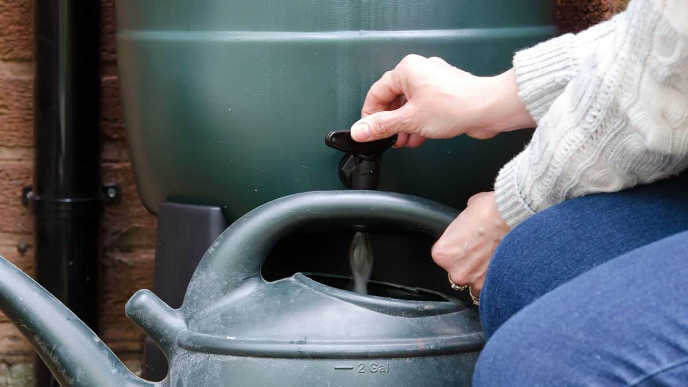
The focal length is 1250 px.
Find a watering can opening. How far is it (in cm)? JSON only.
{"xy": [386, 264], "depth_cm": 117.9}
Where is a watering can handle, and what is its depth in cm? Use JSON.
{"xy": [299, 215], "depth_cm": 102.7}
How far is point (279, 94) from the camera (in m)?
1.120
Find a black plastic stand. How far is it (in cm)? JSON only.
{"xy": [179, 263], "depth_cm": 118.3}
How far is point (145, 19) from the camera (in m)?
1.169
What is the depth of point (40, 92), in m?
1.383
